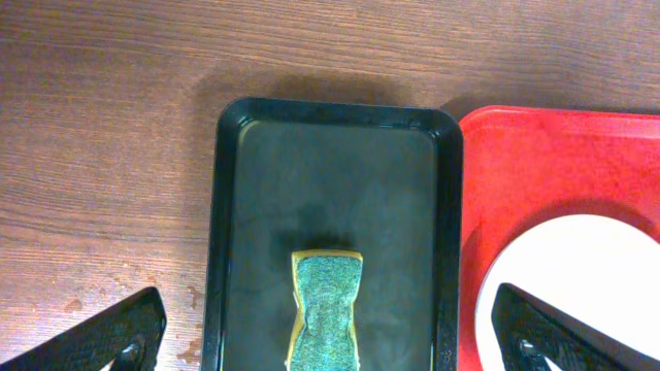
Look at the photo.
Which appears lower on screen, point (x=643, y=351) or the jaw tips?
point (x=643, y=351)
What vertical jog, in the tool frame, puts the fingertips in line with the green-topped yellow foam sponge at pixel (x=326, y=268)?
down 9.7 centimetres
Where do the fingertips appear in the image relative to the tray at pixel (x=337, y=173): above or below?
below
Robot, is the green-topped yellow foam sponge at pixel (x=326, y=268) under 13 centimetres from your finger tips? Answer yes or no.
no
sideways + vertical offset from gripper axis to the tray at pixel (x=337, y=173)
right 0.6 centimetres, down 4.6 centimetres
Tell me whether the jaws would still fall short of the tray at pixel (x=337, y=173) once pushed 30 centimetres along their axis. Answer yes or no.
no
